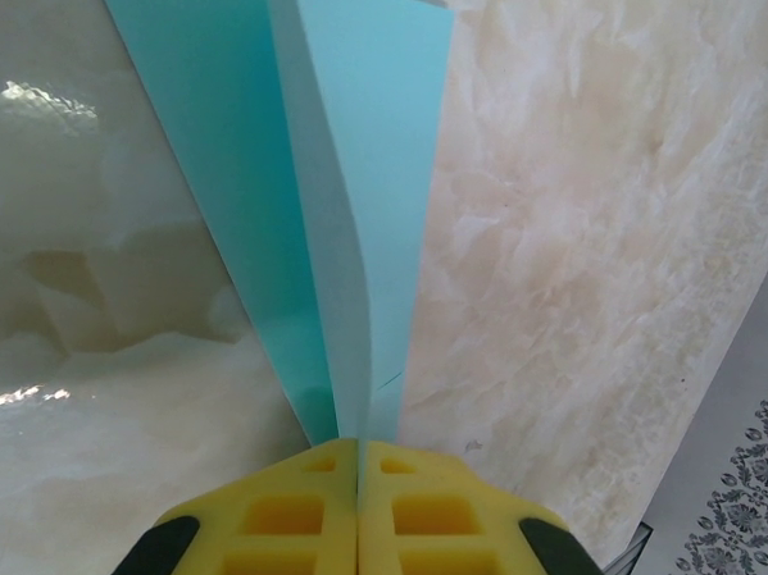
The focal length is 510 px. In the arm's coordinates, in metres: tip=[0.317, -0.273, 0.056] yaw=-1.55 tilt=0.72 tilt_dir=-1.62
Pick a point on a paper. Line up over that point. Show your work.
Paper: at (194, 26)
Where the gripper would land: (247, 361)
Gap right in the image: about -0.003 m
Gap up in the image: about 0.072 m
Image right, in the arm's axes = (cos(yaw), sin(yaw)) = (cos(-1.55), sin(-1.55)) = (0.021, -1.000)
Image up, in the arm's axes = (-sin(yaw), cos(yaw)) = (1.000, 0.021)
Move = gap right * image right + gap up * image up = -0.003 * (0.021, -1.000) + 0.072 * (1.000, 0.021) = (0.072, 0.005) m
Target = tip + move = (0.317, -0.273) + (0.072, 0.005) = (0.389, -0.268) m
Length of the move = sqrt(0.072^2 + 0.005^2) = 0.072 m
Lined up before the move (within 0.02 m)? 0.072 >= 0.02, so no
